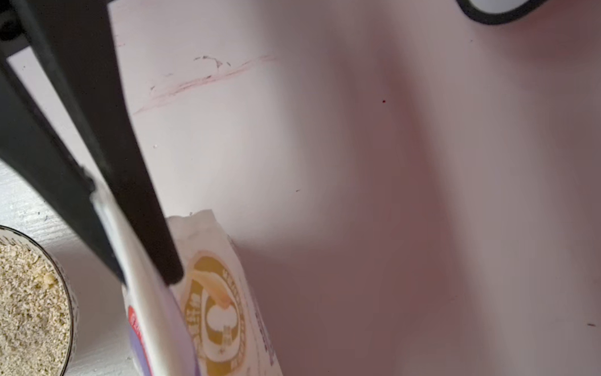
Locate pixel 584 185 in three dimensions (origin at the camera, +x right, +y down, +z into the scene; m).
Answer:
(0.184, 0.002, 0.320)

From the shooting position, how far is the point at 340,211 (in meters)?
0.287

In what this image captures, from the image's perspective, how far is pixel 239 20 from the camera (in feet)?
0.981

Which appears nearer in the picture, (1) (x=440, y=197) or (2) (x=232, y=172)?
(2) (x=232, y=172)

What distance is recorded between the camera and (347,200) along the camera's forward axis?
0.947 ft

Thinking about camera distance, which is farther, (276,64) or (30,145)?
(276,64)

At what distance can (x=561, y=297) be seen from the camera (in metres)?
0.303

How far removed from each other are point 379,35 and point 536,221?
0.530 ft

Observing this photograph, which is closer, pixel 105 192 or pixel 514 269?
pixel 105 192

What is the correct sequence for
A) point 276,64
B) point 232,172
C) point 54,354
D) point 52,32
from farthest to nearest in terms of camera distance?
point 276,64 > point 232,172 > point 54,354 > point 52,32

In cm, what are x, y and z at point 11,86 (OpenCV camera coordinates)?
(-4.5, -1.5, 5.3)

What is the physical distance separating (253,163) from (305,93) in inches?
2.41

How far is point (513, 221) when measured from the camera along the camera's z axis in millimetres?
307

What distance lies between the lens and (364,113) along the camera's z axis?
0.302 m

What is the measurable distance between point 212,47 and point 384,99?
5.15 inches

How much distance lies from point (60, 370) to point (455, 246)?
0.265 meters

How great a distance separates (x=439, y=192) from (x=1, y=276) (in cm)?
29.3

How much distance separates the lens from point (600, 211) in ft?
1.044

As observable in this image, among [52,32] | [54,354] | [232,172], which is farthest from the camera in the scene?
[232,172]

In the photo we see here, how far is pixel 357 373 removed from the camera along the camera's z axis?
0.882 feet

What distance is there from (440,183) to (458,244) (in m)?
0.041

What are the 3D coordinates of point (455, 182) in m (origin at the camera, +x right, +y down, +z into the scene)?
(0.102, -0.001, 0.304)

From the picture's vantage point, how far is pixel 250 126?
0.939 feet
